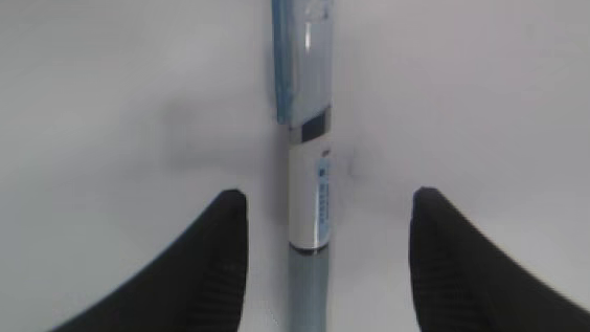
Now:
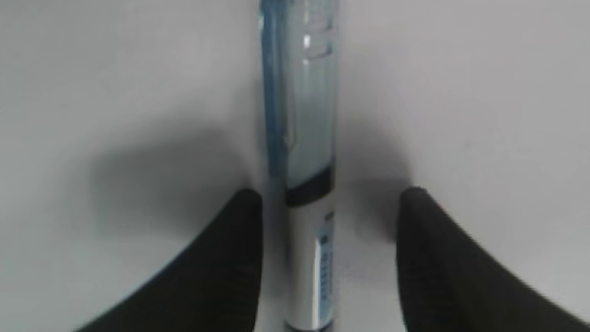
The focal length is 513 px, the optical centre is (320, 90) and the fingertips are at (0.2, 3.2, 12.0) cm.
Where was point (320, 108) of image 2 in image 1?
[319, 62]
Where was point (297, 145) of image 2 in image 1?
[300, 94]
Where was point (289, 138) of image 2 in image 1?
[293, 89]
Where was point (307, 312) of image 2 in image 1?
[308, 233]
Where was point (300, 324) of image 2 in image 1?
[302, 243]
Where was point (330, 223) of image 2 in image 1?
[326, 159]
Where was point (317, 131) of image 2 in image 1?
[316, 81]
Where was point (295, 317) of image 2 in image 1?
[298, 238]
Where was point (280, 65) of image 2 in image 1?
[287, 27]
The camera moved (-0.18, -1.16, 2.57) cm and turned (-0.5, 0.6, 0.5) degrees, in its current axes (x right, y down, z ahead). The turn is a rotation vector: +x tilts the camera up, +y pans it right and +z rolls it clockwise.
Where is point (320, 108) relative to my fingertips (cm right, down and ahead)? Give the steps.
In image 1: (319, 62)
Lens distortion: small
Corrected for the turn = (319, 62) rotated by (0.5, -0.6, -0.5) degrees = (313, 58)
Parallax in y = 58 − 108 = -50 px
Pixels from centre = 58 − 90 = -32 px
Depth = (focal length × move down − pixels from centre × move ahead) / parallax = (513 × (-1.16) − (-32) × 2.57) / (-50) = (-595.08 − (-82.24)) / (-50) = -512.84 / (-50) = 10.3 cm
Right of the camera = (x − centre x) × depth / focal length = (320 − 320) × 10.3 / 513 = 0.0 cm
Down from the camera = (y − centre y) × depth / focal length = (108 − 90) × 10.3 / 513 = 0.4 cm
From the fingertips = (right, down, depth) − fingertips = (0.0, 0.4, 10.3) − (0.2, 3.2, 12.0) = (-0.2, -2.8, -1.7) cm
Between the fingers? no
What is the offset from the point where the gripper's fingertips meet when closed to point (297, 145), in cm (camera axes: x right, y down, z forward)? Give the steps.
In image 1: (300, 94)
Lens distortion: small
Corrected for the turn = (300, 94) rotated by (0.5, -0.6, -0.5) degrees = (295, 90)
Parallax in y = 90 − 145 = -55 px
Pixels from centre = 90 − 90 = 0 px
Depth = (focal length × move down − pixels from centre × move ahead) / parallax = (513 × (-1.16) − 0 × 2.57) / (-55) = (-595.08 − 0) / (-55) = -595.08 / (-55) = 10.8 cm
Right of the camera = (x − centre x) × depth / focal length = (297 − 320) × 10.8 / 513 = -0.5 cm
Down from the camera = (y − centre y) × depth / focal length = (145 − 90) × 10.8 / 513 = 1.2 cm
From the fingertips = (right, down, depth) − fingertips = (-0.5, 1.2, 10.8) − (0.2, 3.2, 12.0) = (-0.7, -2.0, -1.2) cm
Between the fingers? no
